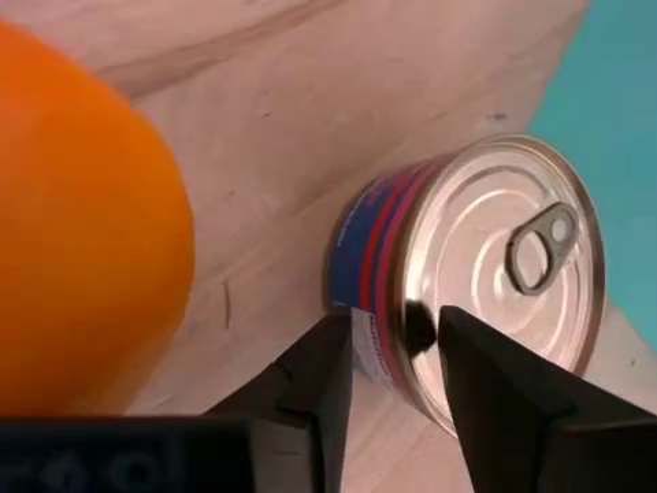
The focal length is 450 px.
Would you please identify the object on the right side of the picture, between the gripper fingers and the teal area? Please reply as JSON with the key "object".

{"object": "tin can"}

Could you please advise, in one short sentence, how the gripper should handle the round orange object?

Grip it gently around its widest part so it isn't squashed and doesn't roll away.

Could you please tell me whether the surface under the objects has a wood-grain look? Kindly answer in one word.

Yes

Distance, the orange at x=34, y=206 to the pull-tab lid at x=486, y=280?

approximately 10.8 centimeters

